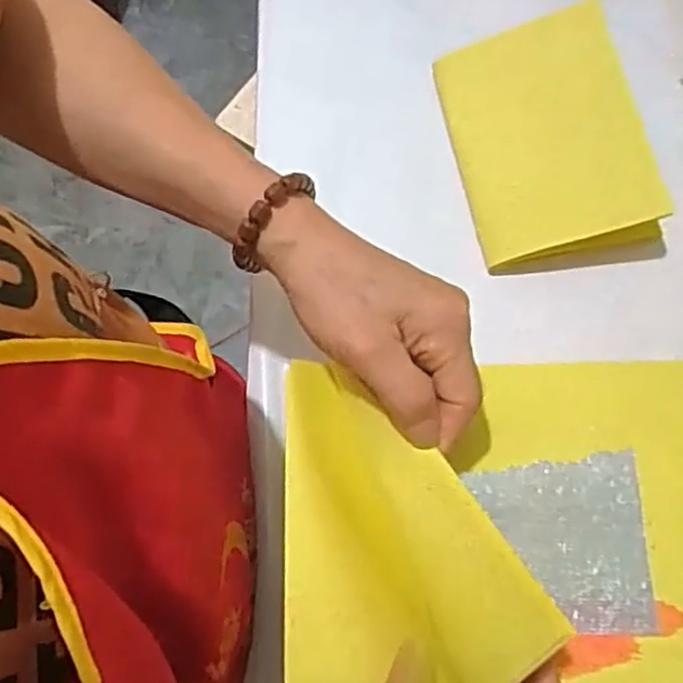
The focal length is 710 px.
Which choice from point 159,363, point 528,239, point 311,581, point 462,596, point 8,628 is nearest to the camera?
point 8,628

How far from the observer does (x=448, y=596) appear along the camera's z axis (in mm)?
295

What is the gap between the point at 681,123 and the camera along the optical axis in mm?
523

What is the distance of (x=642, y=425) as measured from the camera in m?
0.352

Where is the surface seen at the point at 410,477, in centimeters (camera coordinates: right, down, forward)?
(2.9, 5.8, 30.7)

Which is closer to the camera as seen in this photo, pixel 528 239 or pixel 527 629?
pixel 527 629

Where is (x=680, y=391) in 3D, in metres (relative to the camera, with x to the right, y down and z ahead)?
(0.163, 0.024, 0.354)

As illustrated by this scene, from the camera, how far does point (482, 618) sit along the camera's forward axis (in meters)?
0.283

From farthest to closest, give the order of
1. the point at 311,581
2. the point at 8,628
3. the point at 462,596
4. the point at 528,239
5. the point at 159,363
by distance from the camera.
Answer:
the point at 528,239 → the point at 311,581 → the point at 462,596 → the point at 159,363 → the point at 8,628

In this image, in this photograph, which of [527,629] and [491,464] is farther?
[491,464]

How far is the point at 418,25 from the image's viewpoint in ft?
1.856

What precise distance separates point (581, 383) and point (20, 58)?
0.296 m

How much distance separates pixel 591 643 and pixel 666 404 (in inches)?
4.62

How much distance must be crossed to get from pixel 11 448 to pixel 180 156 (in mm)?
167

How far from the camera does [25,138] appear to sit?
313 mm

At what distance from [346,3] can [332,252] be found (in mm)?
352

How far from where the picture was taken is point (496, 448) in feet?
1.148

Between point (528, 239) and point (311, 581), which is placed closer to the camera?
point (311, 581)

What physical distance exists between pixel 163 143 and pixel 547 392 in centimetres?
21.6

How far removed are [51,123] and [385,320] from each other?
17.4 cm

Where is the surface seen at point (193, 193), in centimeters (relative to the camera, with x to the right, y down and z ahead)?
(-6.5, -6.5, 31.0)

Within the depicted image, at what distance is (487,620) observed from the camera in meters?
0.281

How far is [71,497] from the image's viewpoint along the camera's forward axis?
20.1 centimetres
